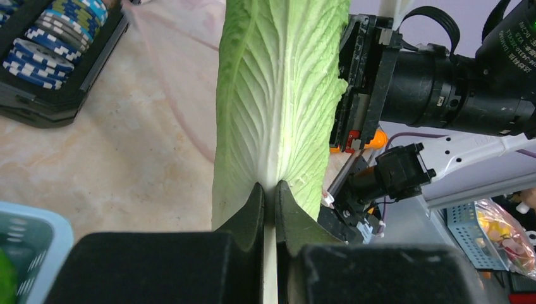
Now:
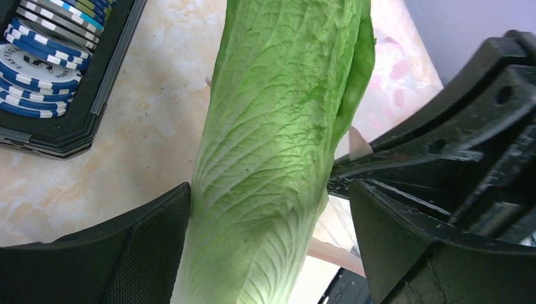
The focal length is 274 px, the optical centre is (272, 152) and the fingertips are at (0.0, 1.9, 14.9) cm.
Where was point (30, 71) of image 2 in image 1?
[41, 55]
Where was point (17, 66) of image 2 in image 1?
[33, 51]
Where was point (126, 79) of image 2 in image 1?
[102, 85]
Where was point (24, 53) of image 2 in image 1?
[37, 47]
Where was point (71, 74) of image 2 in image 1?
[68, 64]
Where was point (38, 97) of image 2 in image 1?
[44, 73]
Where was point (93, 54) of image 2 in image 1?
[84, 55]
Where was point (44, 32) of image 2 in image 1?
[54, 34]
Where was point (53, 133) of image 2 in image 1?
[51, 98]
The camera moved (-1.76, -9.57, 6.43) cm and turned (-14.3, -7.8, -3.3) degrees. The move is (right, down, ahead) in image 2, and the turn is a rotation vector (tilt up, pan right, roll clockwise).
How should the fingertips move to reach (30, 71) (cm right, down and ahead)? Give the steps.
Match in image 1: (41, 55)
Lens distortion: small
Without the rotation = (41, 55) rotated by (14.3, 7.8, 3.3) degrees = (82, -29)
Shift in y = -29 - 71 = -100 px
Pixels from centre = -29 - 152 = -181 px
Depth = (focal length × move down - pixels from centre × move ahead) / shift = (274 × (-9.57) - (-181) × 6.43) / (-100) = (-2622.18 - (-1163.83)) / (-100) = -1458.35 / (-100) = 14.6 cm
Right of the camera ≈ -13.1 cm
Down from the camera ≈ -4.3 cm
Offset = (right, down, depth) - fingertips = (-13.1, -4.3, 14.6) - (0.0, 1.9, 14.9) = (-13.1, -6.2, -0.3) cm
Between the fingers? no
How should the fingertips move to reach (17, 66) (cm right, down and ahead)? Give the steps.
Match in image 1: (33, 51)
Lens distortion: small
Without the rotation = (33, 51) rotated by (14.3, 7.8, 3.3) degrees = (74, -34)
Shift in y = -34 - 66 = -100 px
Pixels from centre = -34 - 152 = -186 px
Depth = (focal length × move down - pixels from centre × move ahead) / shift = (274 × (-9.57) - (-186) × 6.43) / (-100) = (-2622.18 - (-1195.98)) / (-100) = -1426.2 / (-100) = 14.3 cm
Right of the camera ≈ -13.5 cm
Down from the camera ≈ -4.5 cm
Offset = (right, down, depth) - fingertips = (-13.5, -4.5, 14.3) - (0.0, 1.9, 14.9) = (-13.5, -6.4, -0.6) cm
Between the fingers? no
